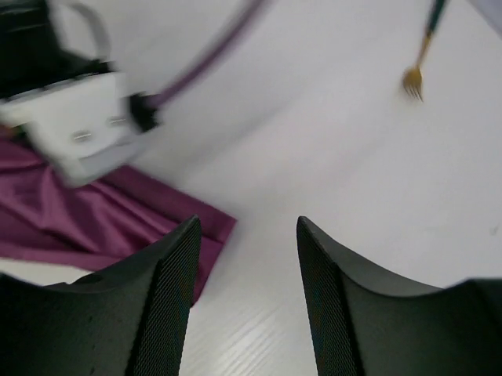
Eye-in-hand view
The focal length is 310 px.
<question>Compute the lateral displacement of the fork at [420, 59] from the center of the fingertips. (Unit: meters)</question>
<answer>right: 0.210 m</answer>
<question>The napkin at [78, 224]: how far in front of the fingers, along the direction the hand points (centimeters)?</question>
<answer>approximately 6.7 cm</answer>
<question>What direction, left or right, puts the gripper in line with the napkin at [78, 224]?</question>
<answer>left</answer>
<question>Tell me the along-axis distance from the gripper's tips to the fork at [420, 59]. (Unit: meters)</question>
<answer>approximately 0.285 m</answer>
